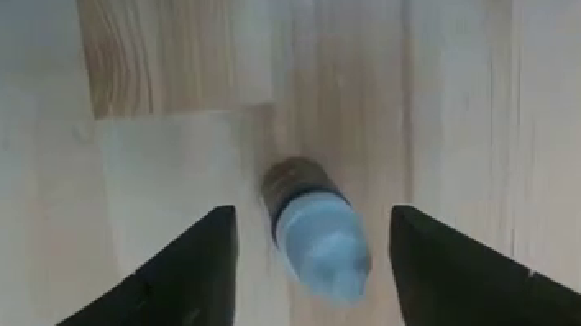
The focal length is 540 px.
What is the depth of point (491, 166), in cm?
14.4
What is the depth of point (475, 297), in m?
0.072
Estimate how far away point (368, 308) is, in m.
0.151
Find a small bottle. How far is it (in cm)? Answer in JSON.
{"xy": [317, 226], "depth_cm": 10.9}
